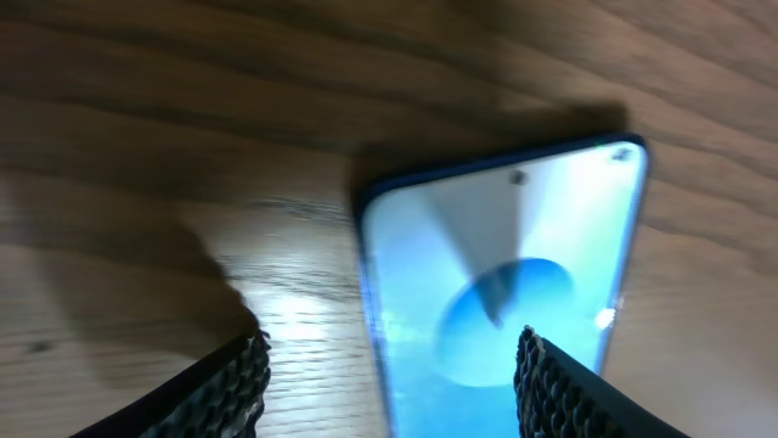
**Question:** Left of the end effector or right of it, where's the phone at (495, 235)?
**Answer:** Right.

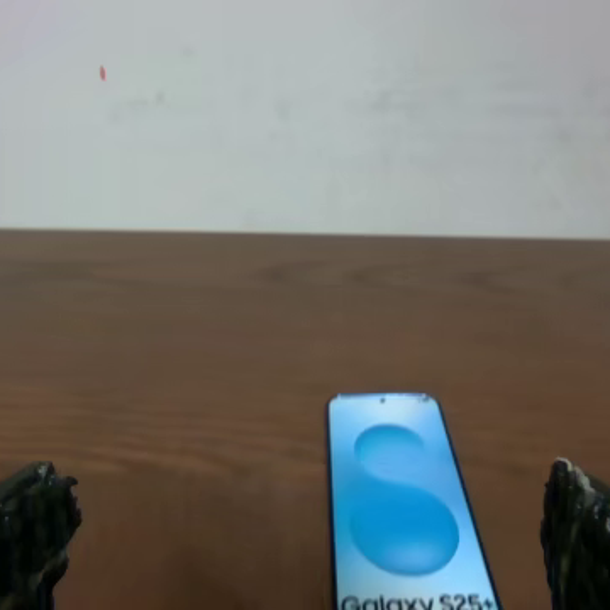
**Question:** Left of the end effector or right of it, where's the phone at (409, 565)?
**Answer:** Right.

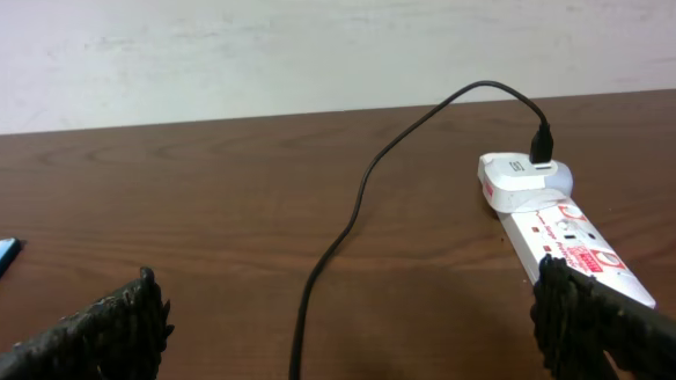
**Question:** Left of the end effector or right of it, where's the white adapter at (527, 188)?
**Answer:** Right.

